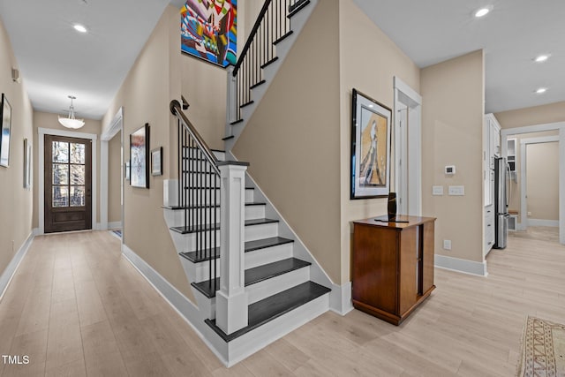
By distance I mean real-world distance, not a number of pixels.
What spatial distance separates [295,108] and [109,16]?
2211 millimetres

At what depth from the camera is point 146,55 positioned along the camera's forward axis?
3.25 metres

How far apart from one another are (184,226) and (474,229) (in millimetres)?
3451

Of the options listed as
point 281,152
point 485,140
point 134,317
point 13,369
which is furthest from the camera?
point 485,140

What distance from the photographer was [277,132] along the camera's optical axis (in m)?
2.90

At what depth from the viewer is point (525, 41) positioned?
9.95 ft

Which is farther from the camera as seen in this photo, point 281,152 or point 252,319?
point 281,152

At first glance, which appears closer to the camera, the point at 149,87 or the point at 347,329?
the point at 347,329

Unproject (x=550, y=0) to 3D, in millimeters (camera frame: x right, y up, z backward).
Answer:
(2461, 1727, -2383)

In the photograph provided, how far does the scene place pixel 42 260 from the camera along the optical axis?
152 inches

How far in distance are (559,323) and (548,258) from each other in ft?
8.88

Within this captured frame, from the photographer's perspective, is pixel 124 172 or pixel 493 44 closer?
pixel 493 44

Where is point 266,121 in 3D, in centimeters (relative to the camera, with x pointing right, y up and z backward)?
(-19, 79, -305)

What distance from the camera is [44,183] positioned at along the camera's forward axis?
5.93 m

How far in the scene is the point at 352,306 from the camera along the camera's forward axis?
2.39 meters

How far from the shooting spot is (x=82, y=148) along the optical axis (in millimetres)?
6484

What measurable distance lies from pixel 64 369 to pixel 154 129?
2273mm

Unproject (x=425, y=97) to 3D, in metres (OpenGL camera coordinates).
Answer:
(2.03, 1.29, -3.69)

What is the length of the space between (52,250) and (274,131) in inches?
178

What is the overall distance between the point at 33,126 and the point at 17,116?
8.76 ft

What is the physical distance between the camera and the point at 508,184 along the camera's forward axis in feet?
21.3

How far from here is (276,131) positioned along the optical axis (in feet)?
9.57

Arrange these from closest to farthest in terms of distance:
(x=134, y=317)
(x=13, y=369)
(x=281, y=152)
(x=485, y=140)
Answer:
1. (x=13, y=369)
2. (x=134, y=317)
3. (x=281, y=152)
4. (x=485, y=140)
